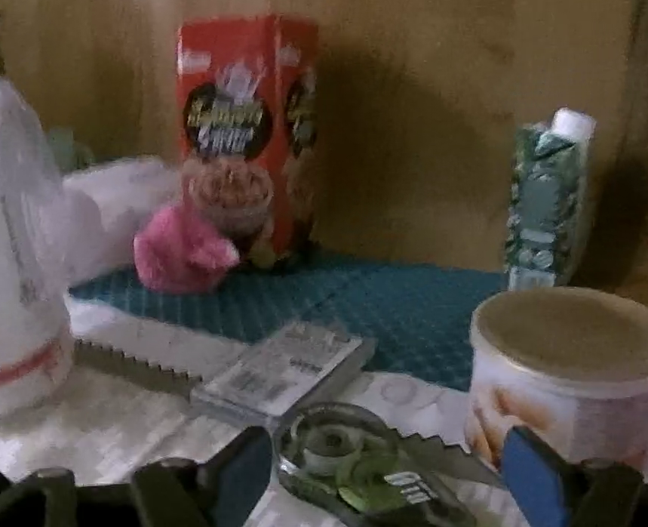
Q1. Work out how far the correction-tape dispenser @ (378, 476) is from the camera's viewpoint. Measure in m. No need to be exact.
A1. It's about 0.19 m away.

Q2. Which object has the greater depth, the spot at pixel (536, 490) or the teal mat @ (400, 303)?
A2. The teal mat @ (400, 303) is further.

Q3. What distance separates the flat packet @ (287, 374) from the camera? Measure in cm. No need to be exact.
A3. The camera is 26 cm from the flat packet @ (287, 374).

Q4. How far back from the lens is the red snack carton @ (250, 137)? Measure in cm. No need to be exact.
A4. 39 cm.

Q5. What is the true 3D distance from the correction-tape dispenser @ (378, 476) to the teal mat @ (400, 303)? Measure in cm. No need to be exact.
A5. They're about 18 cm apart.

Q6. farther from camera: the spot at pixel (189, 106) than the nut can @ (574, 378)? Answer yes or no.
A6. yes

